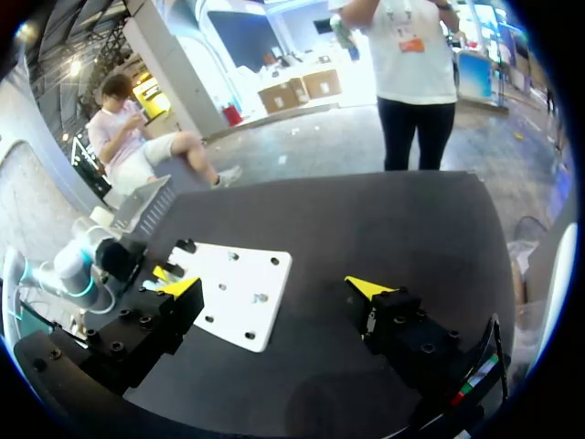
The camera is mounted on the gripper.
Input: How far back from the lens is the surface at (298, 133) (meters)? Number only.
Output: 2.260
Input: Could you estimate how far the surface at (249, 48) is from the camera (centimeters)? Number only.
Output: 247.5
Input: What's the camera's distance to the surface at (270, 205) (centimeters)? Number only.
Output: 40.2
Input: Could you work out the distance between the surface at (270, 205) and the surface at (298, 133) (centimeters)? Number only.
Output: 211.7
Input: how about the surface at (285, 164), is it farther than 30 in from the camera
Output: yes
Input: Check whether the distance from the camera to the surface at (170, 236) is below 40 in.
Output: yes
